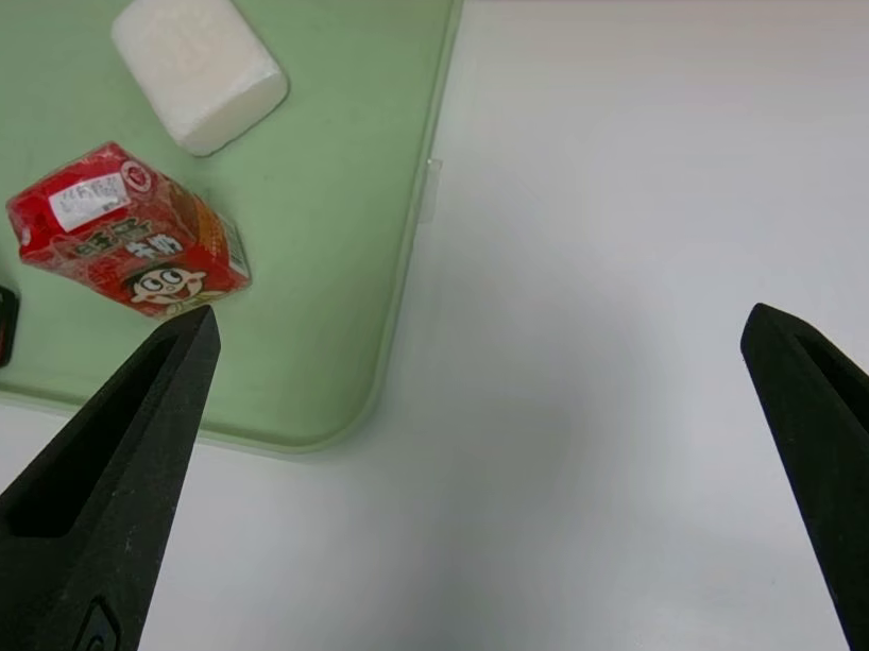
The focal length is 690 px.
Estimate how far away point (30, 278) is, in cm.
34.4
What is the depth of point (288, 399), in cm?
29.8
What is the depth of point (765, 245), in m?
0.270
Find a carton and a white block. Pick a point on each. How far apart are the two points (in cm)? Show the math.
Carton: at (128, 230), depth ≈ 24.3 cm
White block: at (199, 61), depth ≈ 31.9 cm
Offset in the image plane ≈ 9.3 cm
Depth offset = 31.9 - 24.3 = 7.6 cm
Distance = √(offset in the image plane² + depth offset²) = √(9.3² + 7.6²) = 12.0 cm
